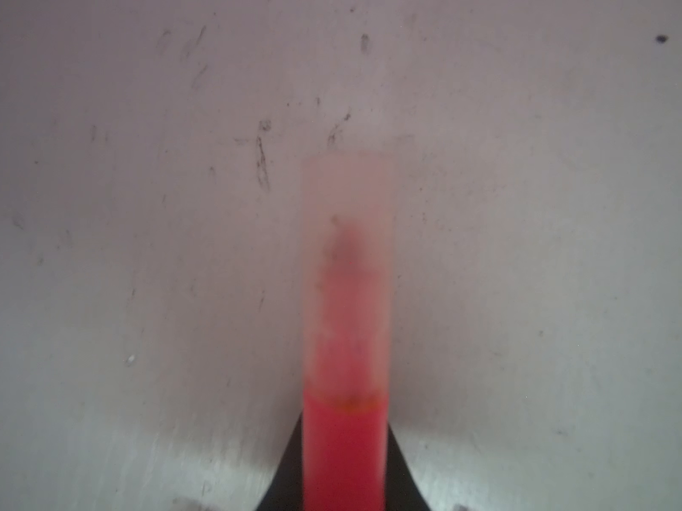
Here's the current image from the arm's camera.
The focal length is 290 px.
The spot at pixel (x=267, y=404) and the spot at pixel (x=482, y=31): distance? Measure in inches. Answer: My estimate is 5.6 inches.
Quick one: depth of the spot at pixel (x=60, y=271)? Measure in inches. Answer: It's 3.8 inches away.
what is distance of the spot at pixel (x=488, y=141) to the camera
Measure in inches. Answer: The spot at pixel (x=488, y=141) sits about 3.8 inches away.
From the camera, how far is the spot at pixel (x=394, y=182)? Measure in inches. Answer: Somewhere near 3.9 inches.
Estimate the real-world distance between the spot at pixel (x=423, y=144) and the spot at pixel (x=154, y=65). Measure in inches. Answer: ~3.8 inches
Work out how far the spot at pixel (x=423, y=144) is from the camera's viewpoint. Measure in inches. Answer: Depth: 3.8 inches.
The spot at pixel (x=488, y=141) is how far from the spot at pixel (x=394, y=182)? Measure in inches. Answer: roughly 1.4 inches
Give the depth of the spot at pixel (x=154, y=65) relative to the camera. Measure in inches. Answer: The depth is 3.9 inches.
